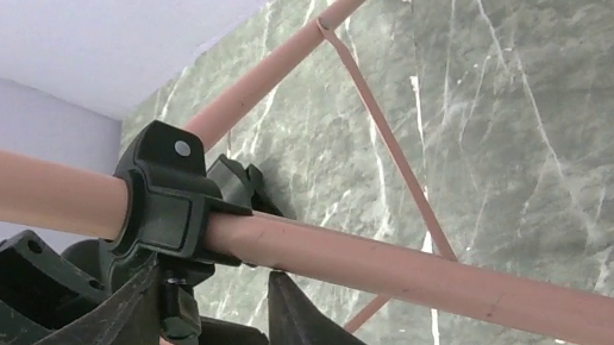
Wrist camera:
Holding the pink tube at (436, 284) still, which way must the gripper be shifted, left or right as the camera sees it, to end up at the pink tube at (436, 284)?
Right.
Would moving the pink tube at (436, 284) leftward in the camera view bring it horizontally closer to the black collar at (168, 205)?
Yes.
With the least rotation, the arm should get the black collar at (168, 205) off the edge of the image. Should the camera yaw right or left?
Right.
In pixel coordinates where y counts downward from the top row, which of the pink tube at (436, 284) or the black collar at (168, 205) has the smaller y value?
The black collar.
